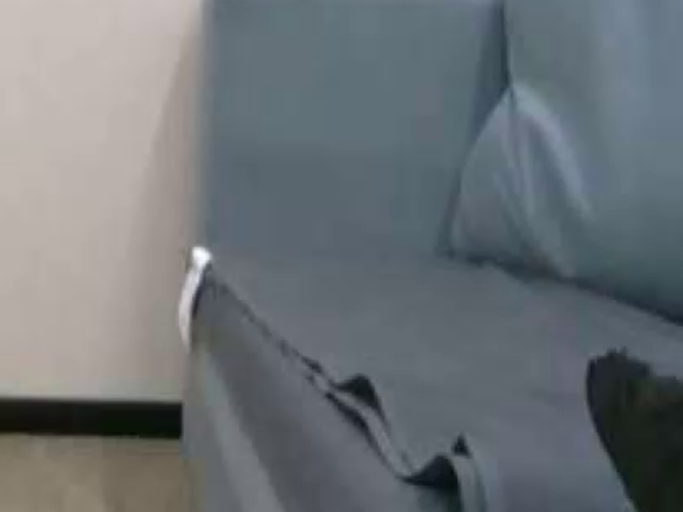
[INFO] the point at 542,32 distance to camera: 116.9 cm
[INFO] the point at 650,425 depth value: 11.7 cm
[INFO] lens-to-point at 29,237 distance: 125.7 cm
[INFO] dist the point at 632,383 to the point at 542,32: 109.2 cm
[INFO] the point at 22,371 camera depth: 128.0 cm
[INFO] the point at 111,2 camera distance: 125.1 cm
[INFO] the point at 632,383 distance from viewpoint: 12.4 cm
